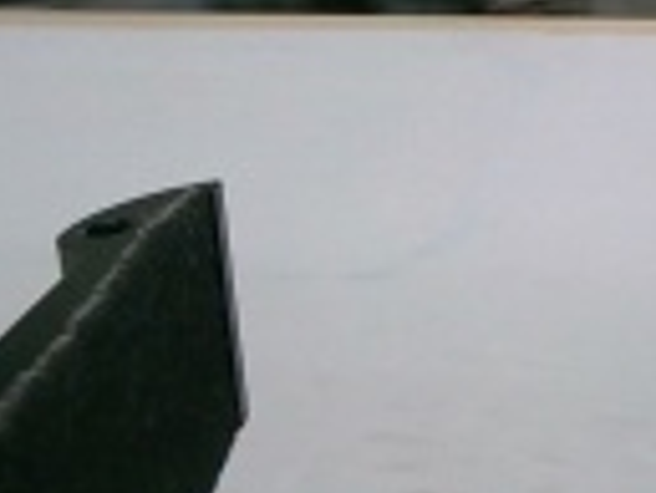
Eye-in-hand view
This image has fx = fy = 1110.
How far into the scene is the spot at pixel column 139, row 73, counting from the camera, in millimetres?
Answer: around 498 mm
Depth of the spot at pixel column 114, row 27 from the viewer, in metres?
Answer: around 0.557 m
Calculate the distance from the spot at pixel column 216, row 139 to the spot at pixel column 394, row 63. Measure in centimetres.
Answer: around 8.9 cm
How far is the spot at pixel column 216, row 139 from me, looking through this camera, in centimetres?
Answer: around 42.7 cm
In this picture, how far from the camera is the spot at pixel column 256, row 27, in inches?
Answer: around 21.0 in
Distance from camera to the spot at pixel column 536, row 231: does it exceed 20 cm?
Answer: yes
